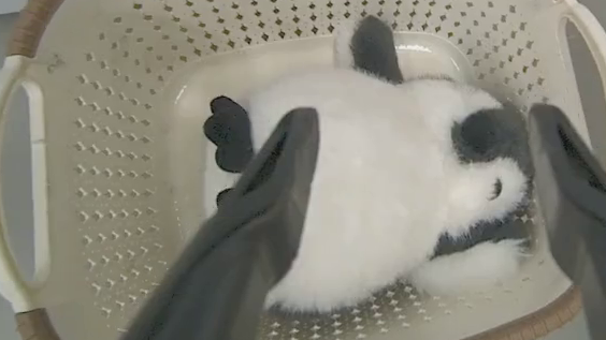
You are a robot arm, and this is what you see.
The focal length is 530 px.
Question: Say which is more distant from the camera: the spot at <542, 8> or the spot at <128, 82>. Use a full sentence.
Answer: Of the spot at <542, 8> and the spot at <128, 82>, the one sitting further away is the spot at <128, 82>.

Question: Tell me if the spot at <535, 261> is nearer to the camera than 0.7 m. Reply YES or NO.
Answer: YES

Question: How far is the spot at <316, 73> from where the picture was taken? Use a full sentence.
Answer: Looking through the camera, the spot at <316, 73> is about 0.320 m away.

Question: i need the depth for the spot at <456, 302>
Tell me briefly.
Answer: The depth of the spot at <456, 302> is 0.317 m.

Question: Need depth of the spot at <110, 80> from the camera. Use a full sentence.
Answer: The spot at <110, 80> has a depth from the camera of 0.347 m.

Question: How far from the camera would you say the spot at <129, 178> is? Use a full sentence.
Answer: As far as I can tell, the spot at <129, 178> is 0.372 m from the camera.

